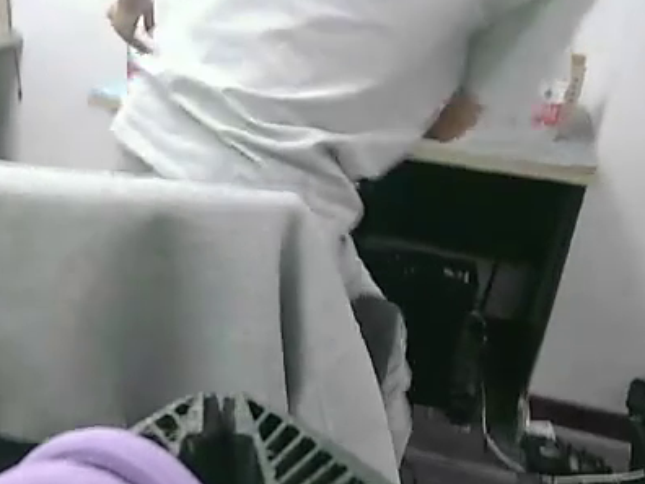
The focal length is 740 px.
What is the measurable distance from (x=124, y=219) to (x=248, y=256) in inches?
4.26

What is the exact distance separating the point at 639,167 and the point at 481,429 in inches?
26.50

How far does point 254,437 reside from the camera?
4.48 inches

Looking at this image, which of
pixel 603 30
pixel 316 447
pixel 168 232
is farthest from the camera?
pixel 603 30

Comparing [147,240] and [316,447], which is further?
[147,240]

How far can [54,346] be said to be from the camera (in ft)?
2.125

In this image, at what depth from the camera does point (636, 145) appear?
165.4 centimetres

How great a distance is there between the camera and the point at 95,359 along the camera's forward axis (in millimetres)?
659

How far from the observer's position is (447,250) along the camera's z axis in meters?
1.720

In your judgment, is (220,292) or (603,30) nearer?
(220,292)

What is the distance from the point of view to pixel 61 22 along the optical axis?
228.2 cm

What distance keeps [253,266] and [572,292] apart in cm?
130.5

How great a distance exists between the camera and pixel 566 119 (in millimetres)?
1787

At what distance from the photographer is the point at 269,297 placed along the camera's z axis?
24.73 inches

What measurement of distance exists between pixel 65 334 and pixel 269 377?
187 mm

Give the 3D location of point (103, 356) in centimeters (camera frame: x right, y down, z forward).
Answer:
(-20.1, 10.4, 66.0)

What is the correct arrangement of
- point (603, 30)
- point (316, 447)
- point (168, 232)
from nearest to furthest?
point (316, 447), point (168, 232), point (603, 30)

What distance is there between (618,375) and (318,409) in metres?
1.260

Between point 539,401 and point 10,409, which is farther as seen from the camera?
point 539,401

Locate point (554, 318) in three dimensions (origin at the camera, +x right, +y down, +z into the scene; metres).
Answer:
(0.547, 0.182, 1.779)

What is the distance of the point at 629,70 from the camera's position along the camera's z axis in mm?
1659

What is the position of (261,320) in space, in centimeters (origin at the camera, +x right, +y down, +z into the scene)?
(-5.3, 6.8, 63.2)

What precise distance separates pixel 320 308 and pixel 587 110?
1.333 m
